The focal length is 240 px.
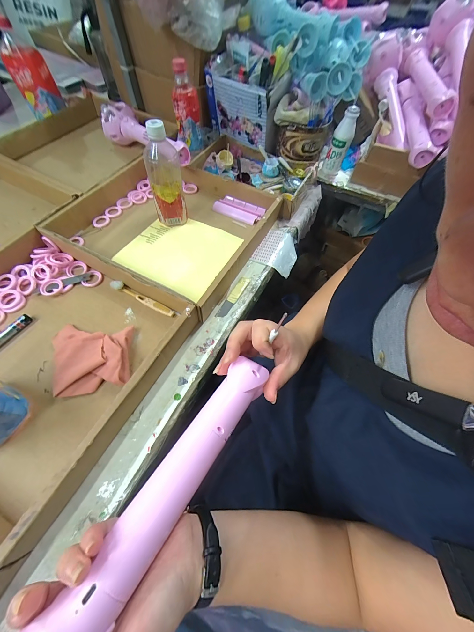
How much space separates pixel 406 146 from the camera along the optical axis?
56.9 centimetres

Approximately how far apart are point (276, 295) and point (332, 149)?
588mm

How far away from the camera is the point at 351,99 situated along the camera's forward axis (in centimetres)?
61.3

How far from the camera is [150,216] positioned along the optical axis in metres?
0.562

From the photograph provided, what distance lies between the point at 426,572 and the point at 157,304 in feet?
1.412

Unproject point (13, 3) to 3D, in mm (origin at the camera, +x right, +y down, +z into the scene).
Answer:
(-972, -1362, 1023)

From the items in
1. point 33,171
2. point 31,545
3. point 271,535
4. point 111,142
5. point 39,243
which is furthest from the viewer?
point 111,142

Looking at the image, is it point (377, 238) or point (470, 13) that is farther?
point (470, 13)

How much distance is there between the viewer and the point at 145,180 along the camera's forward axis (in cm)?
60.0

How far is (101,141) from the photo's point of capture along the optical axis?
691 millimetres

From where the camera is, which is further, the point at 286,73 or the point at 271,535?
the point at 286,73

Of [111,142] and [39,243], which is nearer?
[39,243]

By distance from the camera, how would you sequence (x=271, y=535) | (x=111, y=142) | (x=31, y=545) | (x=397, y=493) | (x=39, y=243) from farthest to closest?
(x=111, y=142) > (x=39, y=243) > (x=31, y=545) > (x=271, y=535) > (x=397, y=493)

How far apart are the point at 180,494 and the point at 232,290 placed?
1.116 feet

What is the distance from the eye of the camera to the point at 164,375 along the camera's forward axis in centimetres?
37.5

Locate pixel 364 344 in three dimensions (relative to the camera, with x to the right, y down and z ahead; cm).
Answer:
(13.5, 3.0, 24.9)

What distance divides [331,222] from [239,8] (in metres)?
0.639

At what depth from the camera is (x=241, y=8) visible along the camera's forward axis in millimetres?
594

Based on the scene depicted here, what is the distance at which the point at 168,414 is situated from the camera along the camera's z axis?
34.6cm

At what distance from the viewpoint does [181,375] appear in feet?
1.235

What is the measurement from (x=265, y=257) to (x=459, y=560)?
0.468 m

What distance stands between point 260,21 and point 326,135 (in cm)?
31.6

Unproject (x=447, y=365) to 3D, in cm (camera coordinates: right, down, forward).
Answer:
(16.1, 3.8, 18.1)
